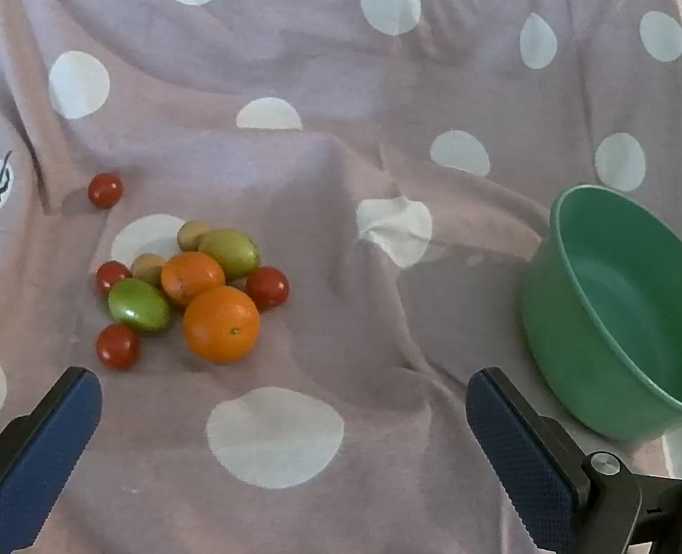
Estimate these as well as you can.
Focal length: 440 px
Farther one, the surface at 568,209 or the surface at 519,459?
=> surface at 568,209
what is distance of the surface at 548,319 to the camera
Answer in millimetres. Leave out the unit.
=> 255
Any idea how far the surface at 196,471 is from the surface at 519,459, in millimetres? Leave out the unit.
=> 160
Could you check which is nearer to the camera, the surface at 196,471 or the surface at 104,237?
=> surface at 196,471
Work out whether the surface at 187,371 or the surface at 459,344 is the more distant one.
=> surface at 459,344
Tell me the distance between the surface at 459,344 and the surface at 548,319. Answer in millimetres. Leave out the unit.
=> 64
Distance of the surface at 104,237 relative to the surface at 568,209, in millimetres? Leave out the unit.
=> 371
